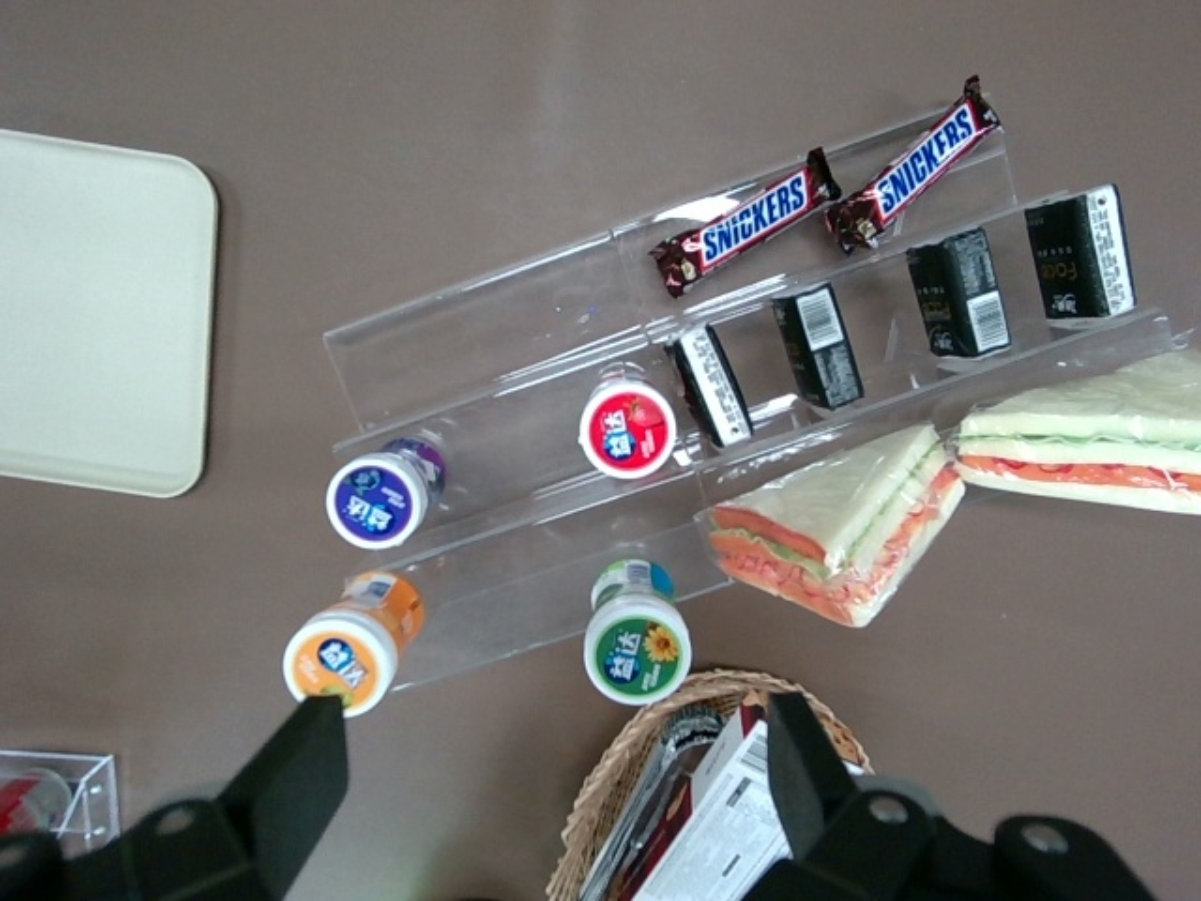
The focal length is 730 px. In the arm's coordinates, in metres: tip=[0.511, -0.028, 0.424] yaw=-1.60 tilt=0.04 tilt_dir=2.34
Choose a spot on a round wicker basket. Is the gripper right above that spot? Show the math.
Round wicker basket: pixel (723, 689)
Where the gripper would land: (605, 474)
Gap right in the image ~ 0.083 m
Gap up in the image ~ -0.196 m
Image right, in the arm's axes = (cos(yaw), sin(yaw)) = (cos(-1.60), sin(-1.60)) = (-0.029, -1.000)
Image up, in the arm's axes = (-sin(yaw), cos(yaw)) = (1.000, -0.029)
Move = gap right * image right + gap up * image up = 0.083 * (-0.029, -1.000) + (-0.196) * (1.000, -0.029) = (-0.198, -0.077) m
New position = tip + move = (0.511, -0.028) + (-0.198, -0.077) = (0.313, -0.105) m
Length of the move = sqrt((-0.198)**2 + (-0.077)**2) = 0.212 m
Lined up (within 0.02 m)? 0.212 >= 0.02, so no
